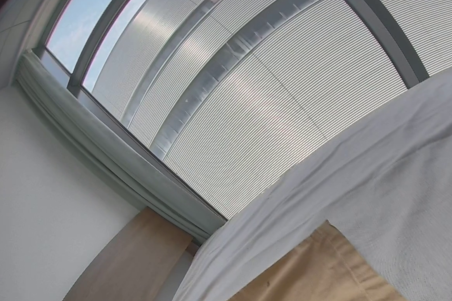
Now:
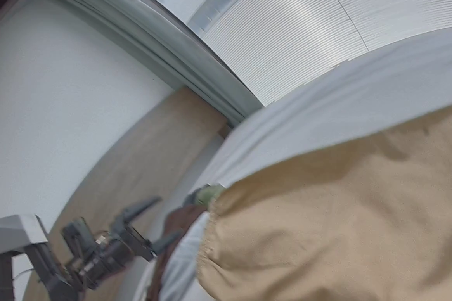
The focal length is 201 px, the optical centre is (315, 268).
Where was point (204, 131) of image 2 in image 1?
[170, 253]
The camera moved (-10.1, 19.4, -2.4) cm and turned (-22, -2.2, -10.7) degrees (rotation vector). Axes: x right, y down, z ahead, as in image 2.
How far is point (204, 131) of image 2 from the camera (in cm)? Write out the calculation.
In image 1: (170, 253)
Lens distortion: too large to triangulate
Depth by eye ≈ 98.3 cm
